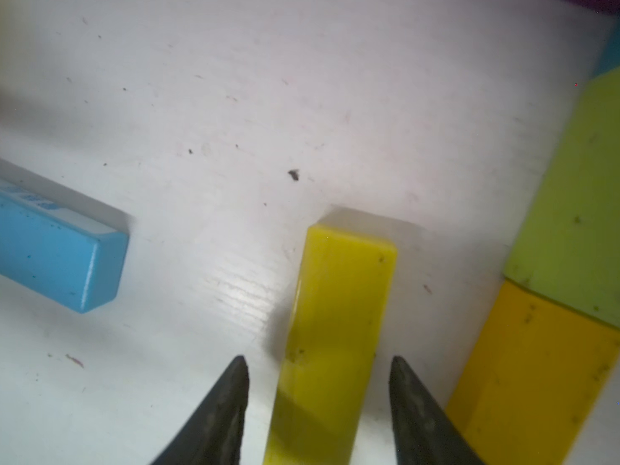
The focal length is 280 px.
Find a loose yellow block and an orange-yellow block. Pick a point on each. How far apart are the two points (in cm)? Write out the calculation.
Loose yellow block: at (339, 309), depth ~ 9.3 cm
Orange-yellow block: at (531, 376), depth ~ 8.3 cm
Difference in the image plane ~ 5.7 cm
Depth difference = 9.3 - 8.3 = 1.0 cm
Straight-line distance = sqrt(difference in the image plane**2 + depth difference**2) = sqrt(5.7**2 + 1.0**2) = 5.8 cm
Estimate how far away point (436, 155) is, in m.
0.10
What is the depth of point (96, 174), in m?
0.11
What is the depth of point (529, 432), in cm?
8.4
